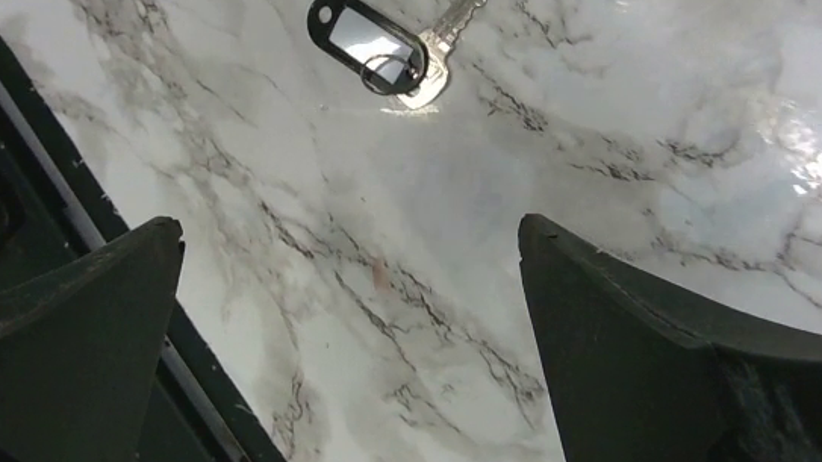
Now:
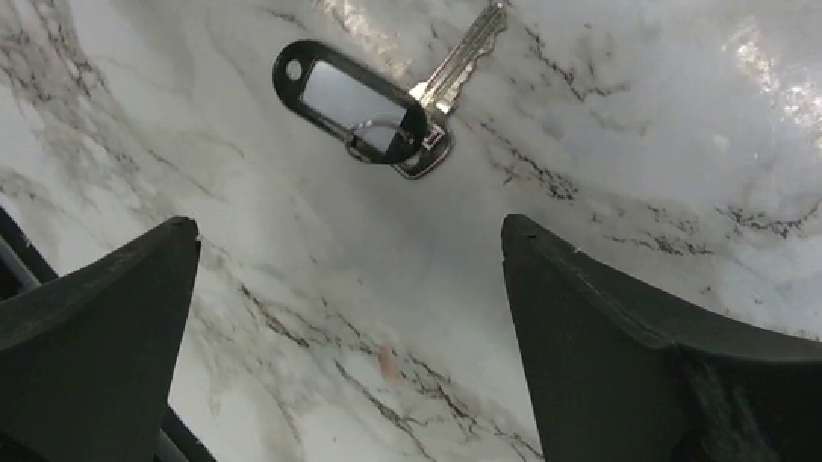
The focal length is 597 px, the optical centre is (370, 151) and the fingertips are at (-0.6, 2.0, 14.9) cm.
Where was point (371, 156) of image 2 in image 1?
[382, 88]
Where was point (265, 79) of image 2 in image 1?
[301, 21]
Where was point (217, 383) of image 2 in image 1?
[230, 292]
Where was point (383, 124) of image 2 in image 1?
[394, 60]
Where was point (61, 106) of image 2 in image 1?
[127, 40]
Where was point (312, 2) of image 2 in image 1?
out of view
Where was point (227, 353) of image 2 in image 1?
[242, 263]
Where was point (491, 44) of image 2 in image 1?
out of view
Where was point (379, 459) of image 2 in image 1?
[364, 364]
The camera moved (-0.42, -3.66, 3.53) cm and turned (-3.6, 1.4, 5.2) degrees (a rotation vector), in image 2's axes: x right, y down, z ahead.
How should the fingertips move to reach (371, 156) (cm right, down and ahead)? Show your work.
Match in image 1: (382, 88)
Lens distortion: small
With the camera's turn undone = (382, 88) rotated by (3.6, -1.4, -5.2) degrees = (360, 50)
Disparity in y = 50 - 156 = -106 px
Pixels from centre = 50 - 151 = -101 px
Depth = (focal length × move down - pixels from centre × move ahead) / disparity = (597 × (-3.66) - (-101) × 3.53) / (-106) = (-2185.02 - (-356.53)) / (-106) = -1828.49 / (-106) = 17.2 cm
Right of the camera = (x - centre x) × depth / focal length = (371 - 370) × 17.2 / 597 = 0.0 cm
Down from the camera = (y - centre y) × depth / focal length = (156 - 151) × 17.2 / 597 = 0.1 cm
From the fingertips = (right, down, depth) - fingertips = (0.0, 0.1, 17.2) - (-0.6, 2.0, 14.9) = (0.6, -1.9, 2.3) cm
Would the fingertips close on that exact spot? no
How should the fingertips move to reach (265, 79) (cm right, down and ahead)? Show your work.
Match in image 1: (301, 21)
Lens distortion: small
With the camera's turn undone = (301, 21) rotated by (3.6, -1.4, -5.2) degrees = (272, -12)
Disparity in y = -12 - 79 = -91 px
Pixels from centre = -12 - 151 = -163 px
Depth = (focal length × move down - pixels from centre × move ahead) / disparity = (597 × (-3.66) - (-163) × 3.53) / (-91) = (-2185.02 - (-575.39)) / (-91) = -1609.63 / (-91) = 17.7 cm
Right of the camera = (x - centre x) × depth / focal length = (265 - 370) × 17.7 / 597 = -3.1 cm
Down from the camera = (y - centre y) × depth / focal length = (79 - 151) × 17.7 / 597 = -2.1 cm
From the fingertips = (right, down, depth) - fingertips = (-3.1, -2.1, 17.7) - (-0.6, 2.0, 14.9) = (-2.5, -4.1, 2.8) cm
Would the fingertips close on that exact spot? no
